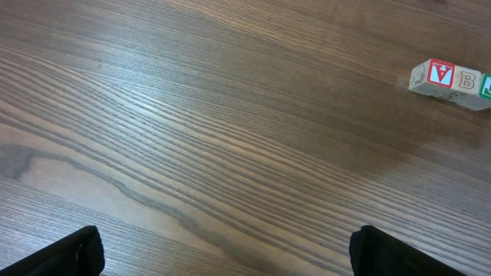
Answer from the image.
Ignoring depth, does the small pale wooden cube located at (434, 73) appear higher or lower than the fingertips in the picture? Higher
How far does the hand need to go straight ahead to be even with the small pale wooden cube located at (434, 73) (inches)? 9.4in
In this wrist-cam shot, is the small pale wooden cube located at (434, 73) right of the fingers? Yep
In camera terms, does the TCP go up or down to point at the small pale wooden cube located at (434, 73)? Up
